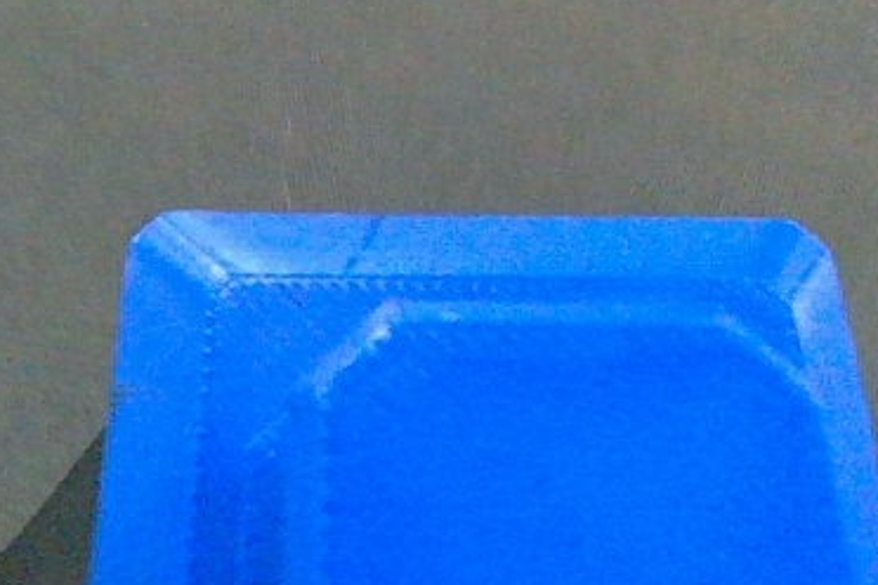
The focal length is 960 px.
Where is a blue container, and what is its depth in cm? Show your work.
Location: (435, 458)
Opposite edges: (107, 458), (874, 458)
Size in the image = 874 − 107 = 767 px
Actual size ≈ 4.9 cm
Distance = focal length × actual size / size in the image = 960 × 4.9 / 767 = 6.1 cm
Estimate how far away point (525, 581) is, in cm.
5.7
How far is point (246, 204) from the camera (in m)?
0.251
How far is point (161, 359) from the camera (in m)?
0.063
